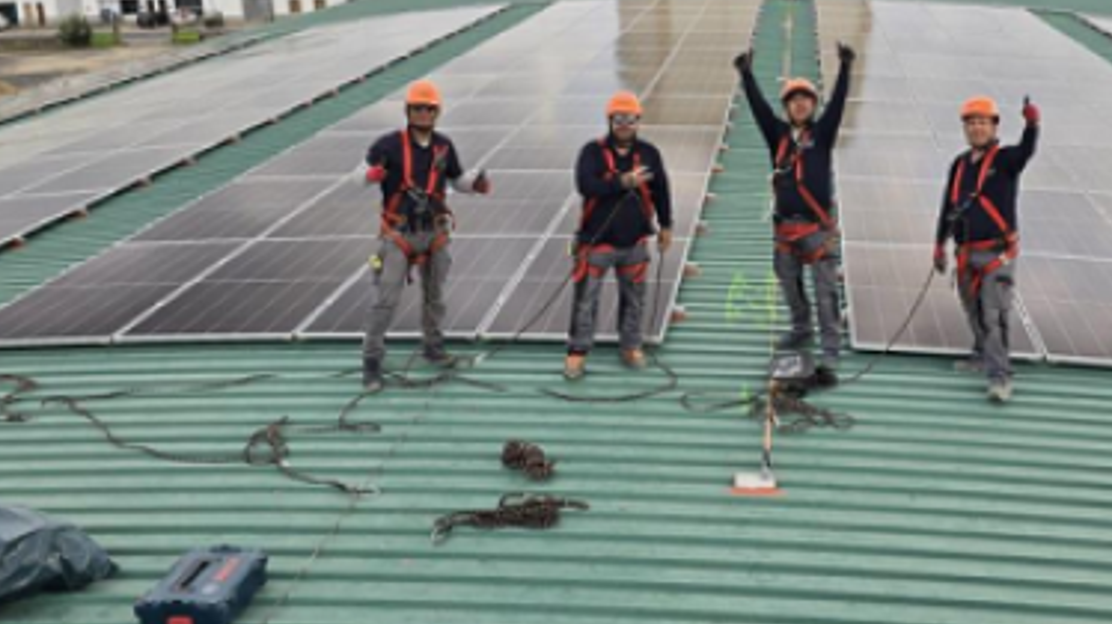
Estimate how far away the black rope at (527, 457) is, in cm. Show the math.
Endpoints: (501, 448), (555, 471)
True size ≈ 37.6 cm
Apparent size = sqrt((555 - 501)^2 + (471 - 448)^2) = 59 px
Focal length ≈ 1120 px
Depth = focal length * true size / apparent size = 1120 * 37.6 / 59 = 713.8 cm
